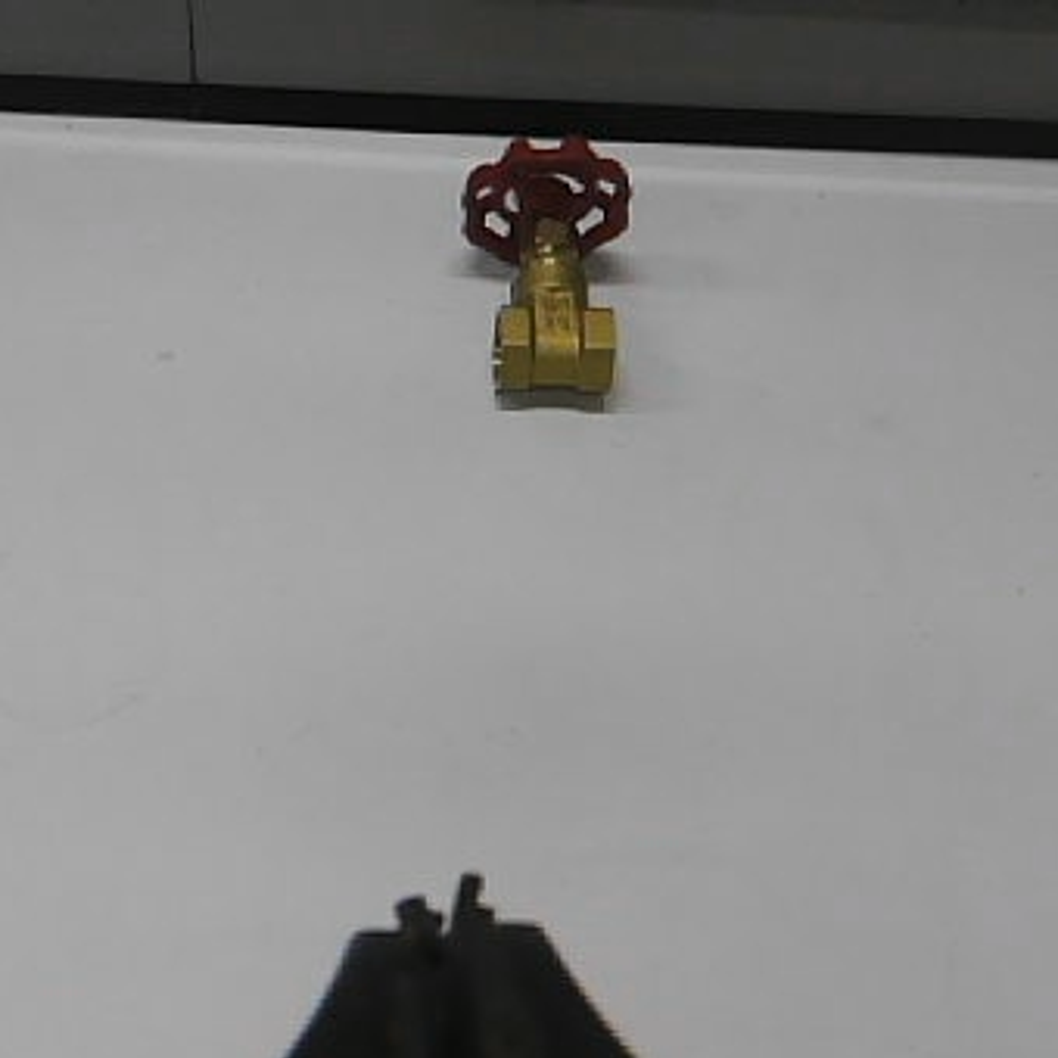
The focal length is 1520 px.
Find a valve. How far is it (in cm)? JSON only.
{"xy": [543, 203], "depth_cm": 46.1}
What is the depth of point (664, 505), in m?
0.433
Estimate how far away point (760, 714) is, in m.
0.392
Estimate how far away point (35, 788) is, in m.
0.366
